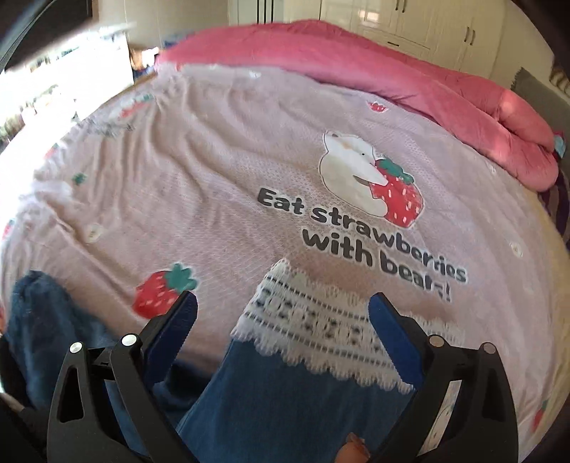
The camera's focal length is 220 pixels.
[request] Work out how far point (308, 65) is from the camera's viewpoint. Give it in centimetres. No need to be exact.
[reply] About 41 centimetres
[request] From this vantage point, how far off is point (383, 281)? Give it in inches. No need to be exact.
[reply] About 7 inches
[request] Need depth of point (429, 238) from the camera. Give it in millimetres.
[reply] About 209 millimetres
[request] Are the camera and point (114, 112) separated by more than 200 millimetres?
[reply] Yes
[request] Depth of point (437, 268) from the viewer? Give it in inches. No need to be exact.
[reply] About 7 inches
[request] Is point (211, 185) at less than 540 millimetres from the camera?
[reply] Yes
